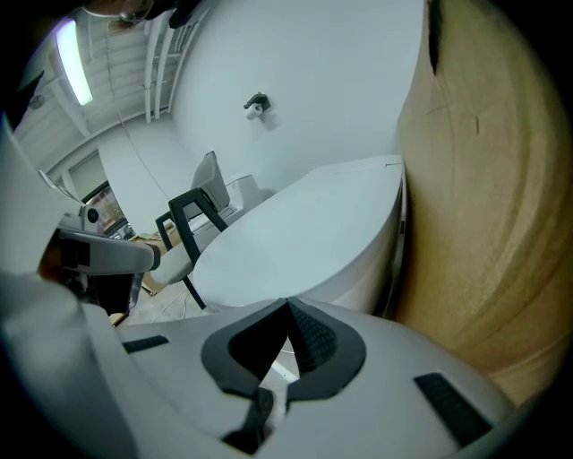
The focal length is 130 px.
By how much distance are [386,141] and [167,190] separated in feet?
9.633

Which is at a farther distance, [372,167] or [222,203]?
[222,203]

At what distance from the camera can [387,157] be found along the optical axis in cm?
39.9

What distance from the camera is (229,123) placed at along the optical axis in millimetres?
1021

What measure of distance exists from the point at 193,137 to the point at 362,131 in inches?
87.79

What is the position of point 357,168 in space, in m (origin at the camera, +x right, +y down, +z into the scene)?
(0.235, -0.210, 0.401)

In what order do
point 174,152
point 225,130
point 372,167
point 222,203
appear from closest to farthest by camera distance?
point 372,167 < point 222,203 < point 225,130 < point 174,152

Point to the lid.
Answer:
(303, 237)

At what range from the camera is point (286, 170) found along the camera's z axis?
100.5cm

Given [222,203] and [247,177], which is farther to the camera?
[247,177]

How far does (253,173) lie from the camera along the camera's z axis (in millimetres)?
1241

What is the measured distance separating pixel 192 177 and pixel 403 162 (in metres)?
2.900

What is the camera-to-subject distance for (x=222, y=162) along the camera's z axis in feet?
4.776

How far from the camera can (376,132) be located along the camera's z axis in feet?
1.669

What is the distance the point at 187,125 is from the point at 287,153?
1.944 m

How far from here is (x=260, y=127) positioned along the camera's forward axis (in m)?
0.889

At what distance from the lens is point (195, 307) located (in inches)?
35.63

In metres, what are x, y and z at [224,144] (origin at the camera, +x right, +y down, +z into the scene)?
(-0.691, -0.944, 1.245)
